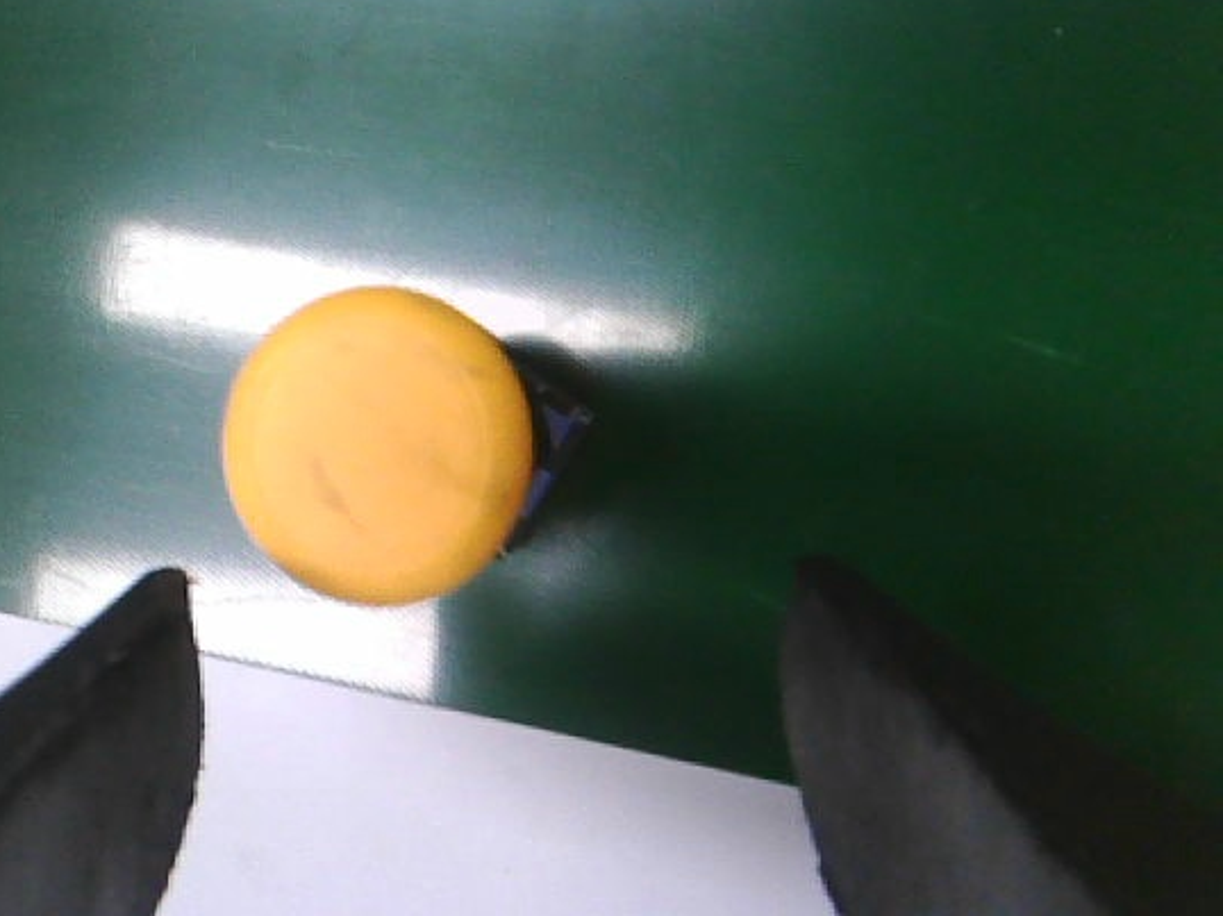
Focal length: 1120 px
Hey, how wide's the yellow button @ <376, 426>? 37 mm
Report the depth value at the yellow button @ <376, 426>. 127 mm
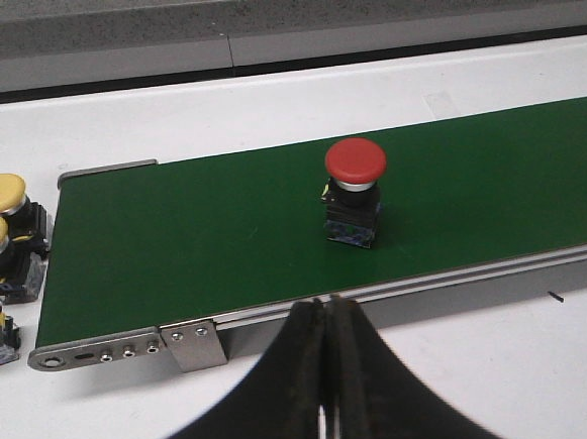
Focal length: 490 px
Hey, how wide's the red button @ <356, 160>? 36 mm
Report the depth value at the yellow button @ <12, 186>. 386 mm
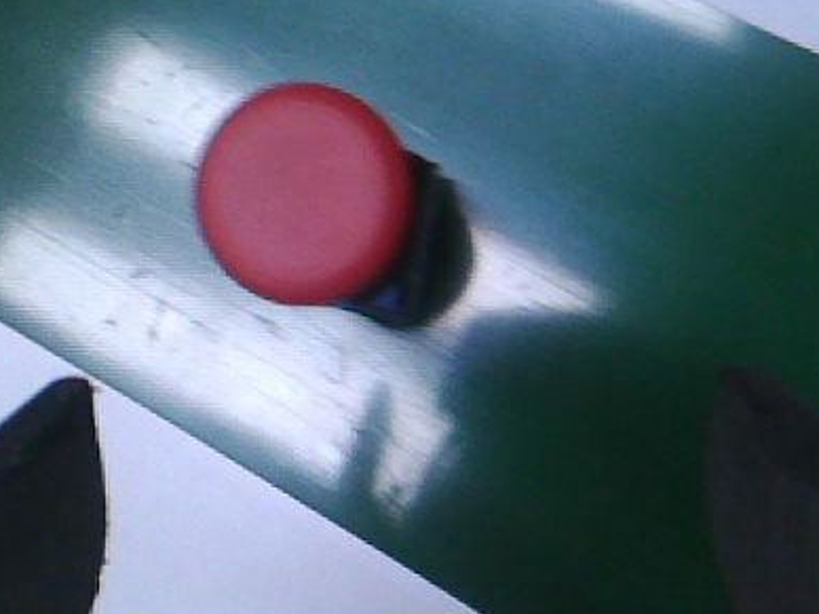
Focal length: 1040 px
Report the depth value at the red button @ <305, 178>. 160 mm
